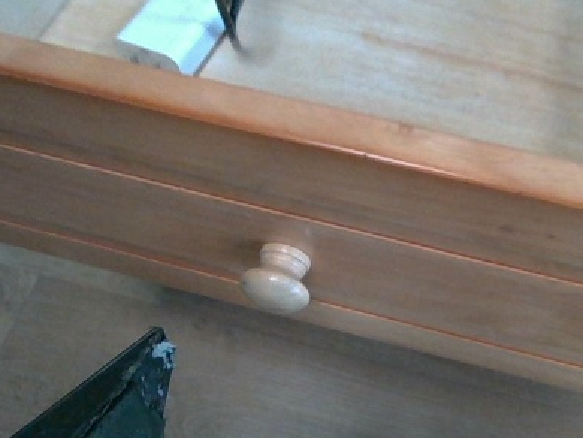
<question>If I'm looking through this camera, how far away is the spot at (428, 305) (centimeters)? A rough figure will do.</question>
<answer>22</answer>
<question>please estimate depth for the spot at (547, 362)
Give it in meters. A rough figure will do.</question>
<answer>0.23</answer>
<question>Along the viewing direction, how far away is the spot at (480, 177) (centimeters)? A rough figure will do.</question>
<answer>15</answer>
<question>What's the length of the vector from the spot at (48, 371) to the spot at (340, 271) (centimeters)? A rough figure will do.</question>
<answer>42</answer>
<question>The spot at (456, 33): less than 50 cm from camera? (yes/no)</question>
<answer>Yes</answer>
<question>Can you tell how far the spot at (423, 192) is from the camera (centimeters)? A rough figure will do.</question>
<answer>16</answer>
